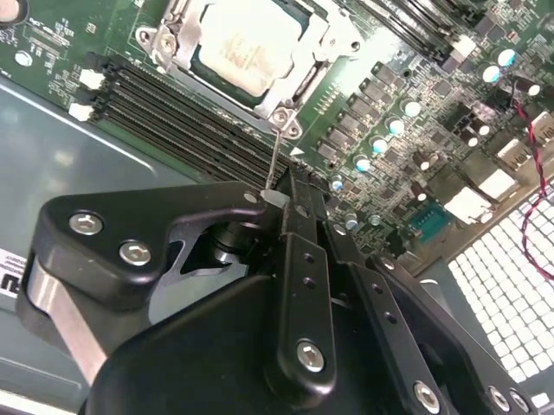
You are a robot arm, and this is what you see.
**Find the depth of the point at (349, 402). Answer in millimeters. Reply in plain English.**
The distance between the lens and the point at (349, 402) is 64 millimeters.

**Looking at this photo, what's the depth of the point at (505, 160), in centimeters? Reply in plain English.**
The point at (505, 160) lies at roughly 19.2 centimeters from the camera.

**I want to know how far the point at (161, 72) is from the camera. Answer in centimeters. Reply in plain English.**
The distance from the camera to the point at (161, 72) is 18.3 centimeters.

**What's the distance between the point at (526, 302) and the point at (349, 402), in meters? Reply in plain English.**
As the crow flies, the point at (526, 302) to the point at (349, 402) is 0.137 meters.

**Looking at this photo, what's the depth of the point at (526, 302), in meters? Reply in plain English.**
The point at (526, 302) sits 0.156 meters from the camera.

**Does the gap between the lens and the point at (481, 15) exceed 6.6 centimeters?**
Yep

